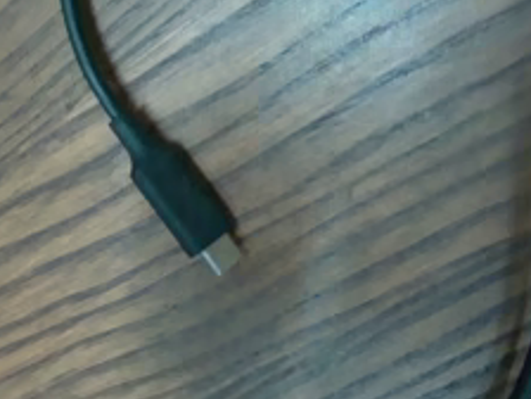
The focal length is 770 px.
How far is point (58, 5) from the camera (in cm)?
17.5
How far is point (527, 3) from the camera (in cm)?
14.3
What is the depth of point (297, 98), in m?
0.161
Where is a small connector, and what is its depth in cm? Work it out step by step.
Location: (190, 207)
Opposite edges: (131, 127), (232, 264)
Apparent span = √((232 - 131)² + (264 - 127)²) = 170 px
True span ≈ 3.8 cm
Depth = focal length · true span / apparent span = 770 · 3.8 / 170 = 17.2 cm
